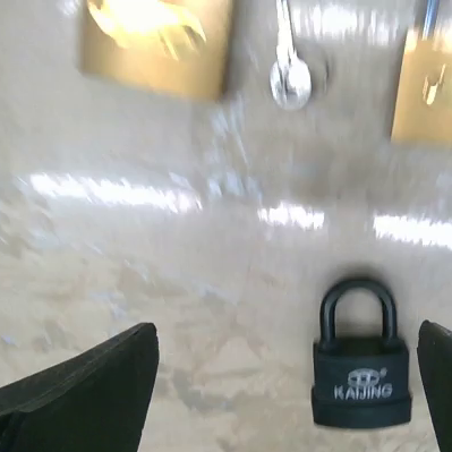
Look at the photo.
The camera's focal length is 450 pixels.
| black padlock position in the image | (361, 368) |
